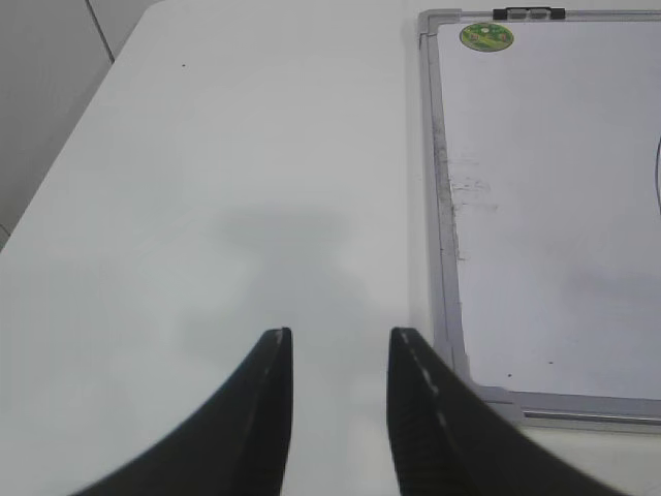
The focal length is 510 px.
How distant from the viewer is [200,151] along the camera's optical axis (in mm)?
471

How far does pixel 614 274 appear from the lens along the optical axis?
351mm

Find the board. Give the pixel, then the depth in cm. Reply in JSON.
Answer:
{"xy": [547, 207], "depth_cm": 39.3}

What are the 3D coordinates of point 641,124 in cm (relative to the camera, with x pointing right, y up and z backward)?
(27.0, 9.2, -44.4)

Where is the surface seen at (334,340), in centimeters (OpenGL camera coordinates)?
(0.2, -7.4, -34.1)

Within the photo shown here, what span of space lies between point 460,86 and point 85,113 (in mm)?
376

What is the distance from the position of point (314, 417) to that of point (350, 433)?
0.078ft

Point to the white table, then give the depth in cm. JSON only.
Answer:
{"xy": [207, 207], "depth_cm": 42.7}

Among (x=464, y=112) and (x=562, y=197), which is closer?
(x=562, y=197)

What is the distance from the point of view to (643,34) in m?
0.530

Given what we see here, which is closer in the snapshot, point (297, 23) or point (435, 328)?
point (435, 328)

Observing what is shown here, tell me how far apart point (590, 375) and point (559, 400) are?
0.027 meters

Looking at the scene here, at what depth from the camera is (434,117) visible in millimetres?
470

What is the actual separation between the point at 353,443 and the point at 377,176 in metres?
0.222

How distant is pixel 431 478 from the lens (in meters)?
0.078

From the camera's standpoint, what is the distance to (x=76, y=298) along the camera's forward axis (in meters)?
0.375

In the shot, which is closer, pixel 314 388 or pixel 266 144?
pixel 314 388

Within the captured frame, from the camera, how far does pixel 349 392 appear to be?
1.041 ft

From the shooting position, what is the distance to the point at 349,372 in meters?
0.325
